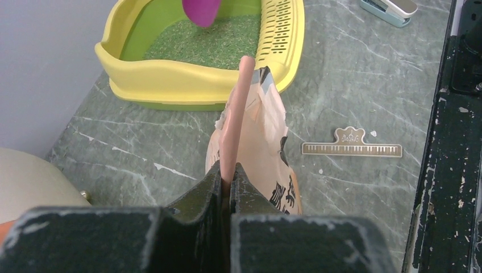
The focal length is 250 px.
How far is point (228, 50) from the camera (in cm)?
50.6
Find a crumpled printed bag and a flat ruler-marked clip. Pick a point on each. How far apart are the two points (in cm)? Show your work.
Crumpled printed bag: at (262, 143), depth ≈ 17.3 cm
Flat ruler-marked clip: at (352, 148), depth ≈ 39.3 cm
Offset across the image ≈ 16.6 cm
Depth offset = 39.3 − 17.3 = 22.0 cm
Straight-line distance = √(offset across the image² + depth offset²) = √(16.6² + 22.0²) = 27.6 cm
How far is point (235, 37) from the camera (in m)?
0.52
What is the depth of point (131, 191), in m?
0.47
